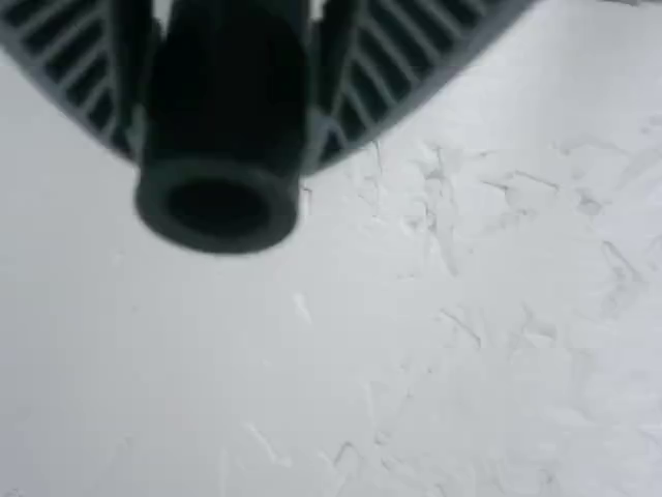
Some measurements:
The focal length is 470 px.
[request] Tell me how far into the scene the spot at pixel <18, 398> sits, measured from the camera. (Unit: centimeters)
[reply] 26 cm from the camera.
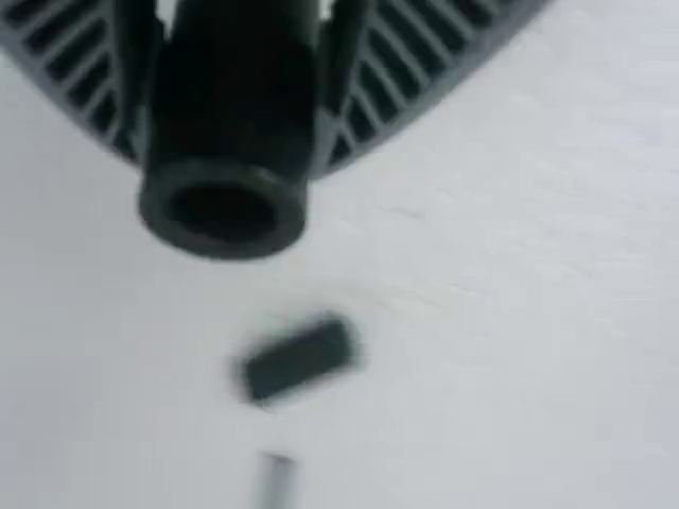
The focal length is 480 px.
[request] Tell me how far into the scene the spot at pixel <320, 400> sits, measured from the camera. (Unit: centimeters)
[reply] 25 cm from the camera.
